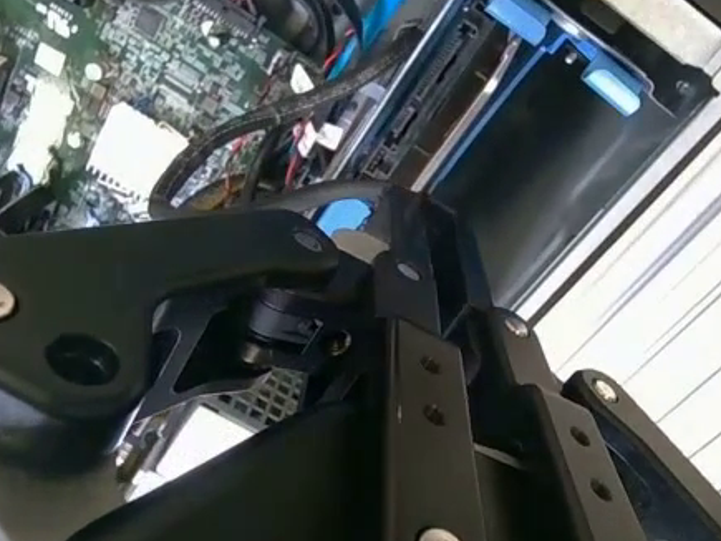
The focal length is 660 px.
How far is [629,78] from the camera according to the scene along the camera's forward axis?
16.9cm

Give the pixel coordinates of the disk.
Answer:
(343, 216)

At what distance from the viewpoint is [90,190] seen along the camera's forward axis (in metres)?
0.370

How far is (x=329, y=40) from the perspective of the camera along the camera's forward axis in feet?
1.032

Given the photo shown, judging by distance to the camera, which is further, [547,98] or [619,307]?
[619,307]

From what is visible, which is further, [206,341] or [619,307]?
[619,307]

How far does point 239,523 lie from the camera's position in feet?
0.224

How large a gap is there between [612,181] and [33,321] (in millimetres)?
164

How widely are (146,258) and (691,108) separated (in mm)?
144

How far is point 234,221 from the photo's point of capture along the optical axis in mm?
107

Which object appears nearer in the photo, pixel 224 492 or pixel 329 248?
pixel 224 492

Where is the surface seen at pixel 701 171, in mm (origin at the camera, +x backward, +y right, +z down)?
(-325, 175, -51)

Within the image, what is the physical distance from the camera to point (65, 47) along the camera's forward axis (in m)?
0.333

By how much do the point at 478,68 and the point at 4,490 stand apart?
15.4 cm

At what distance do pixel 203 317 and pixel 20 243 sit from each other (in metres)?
0.026

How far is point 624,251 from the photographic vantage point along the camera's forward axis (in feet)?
1.166

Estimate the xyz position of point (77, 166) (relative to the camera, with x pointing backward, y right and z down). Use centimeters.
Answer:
(-36.5, -15.3, -5.6)

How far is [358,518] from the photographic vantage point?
7.3 centimetres
